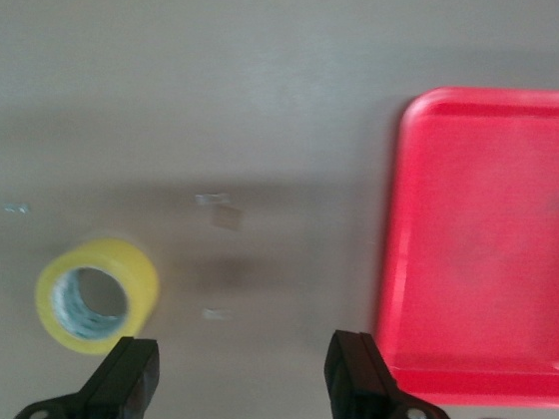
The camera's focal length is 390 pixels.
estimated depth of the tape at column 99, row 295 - 0.42 metres
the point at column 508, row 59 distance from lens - 0.38 metres
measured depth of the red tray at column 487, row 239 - 0.41 metres
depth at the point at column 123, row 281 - 0.36 metres
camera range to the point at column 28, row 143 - 0.38 metres
